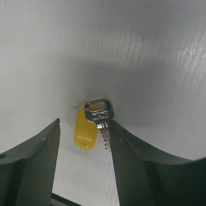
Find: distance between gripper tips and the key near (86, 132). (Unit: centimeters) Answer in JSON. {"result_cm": 1.2}
